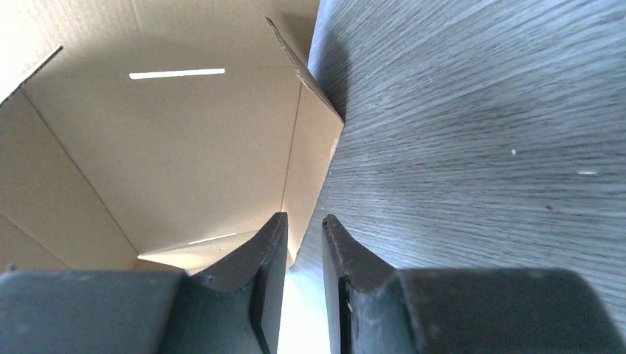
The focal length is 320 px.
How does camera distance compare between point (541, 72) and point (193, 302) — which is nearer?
point (193, 302)

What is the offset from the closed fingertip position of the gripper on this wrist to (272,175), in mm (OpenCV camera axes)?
(-37, -24, 192)

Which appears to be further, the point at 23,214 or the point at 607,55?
the point at 23,214

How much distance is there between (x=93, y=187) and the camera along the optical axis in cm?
26.2

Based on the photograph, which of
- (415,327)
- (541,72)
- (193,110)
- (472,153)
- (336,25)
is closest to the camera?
(415,327)

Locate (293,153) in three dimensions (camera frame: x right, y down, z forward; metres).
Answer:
(-0.015, -0.027, 0.316)

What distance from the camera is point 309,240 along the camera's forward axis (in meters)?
0.33

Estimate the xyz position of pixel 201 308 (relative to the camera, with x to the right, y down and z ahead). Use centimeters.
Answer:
(-1.4, 1.7, 4.3)

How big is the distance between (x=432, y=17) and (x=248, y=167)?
0.731 ft

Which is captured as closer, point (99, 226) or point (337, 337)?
point (337, 337)

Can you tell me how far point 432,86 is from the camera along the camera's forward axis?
0.434 feet

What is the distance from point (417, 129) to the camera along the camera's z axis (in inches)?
5.76

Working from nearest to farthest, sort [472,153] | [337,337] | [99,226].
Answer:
[337,337]
[472,153]
[99,226]

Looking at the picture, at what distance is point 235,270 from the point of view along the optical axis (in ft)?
0.26

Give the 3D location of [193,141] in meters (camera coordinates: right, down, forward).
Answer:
(-0.092, -0.031, 0.254)

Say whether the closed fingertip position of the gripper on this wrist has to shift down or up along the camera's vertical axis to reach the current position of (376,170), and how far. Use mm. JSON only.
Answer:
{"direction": "up", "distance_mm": 24}

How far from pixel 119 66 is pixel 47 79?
38 millimetres

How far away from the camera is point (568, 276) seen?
0.111ft

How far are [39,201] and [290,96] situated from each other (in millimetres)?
193

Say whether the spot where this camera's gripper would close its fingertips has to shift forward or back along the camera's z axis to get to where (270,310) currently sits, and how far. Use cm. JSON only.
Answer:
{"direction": "back", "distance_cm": 6.1}

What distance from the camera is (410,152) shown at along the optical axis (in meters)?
0.15

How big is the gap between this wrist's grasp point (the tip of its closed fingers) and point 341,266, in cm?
6.8

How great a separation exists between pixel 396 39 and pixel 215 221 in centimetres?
30.4

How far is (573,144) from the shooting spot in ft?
0.29

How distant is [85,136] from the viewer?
8.45 inches

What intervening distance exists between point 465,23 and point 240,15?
0.12 meters

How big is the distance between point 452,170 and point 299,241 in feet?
0.84
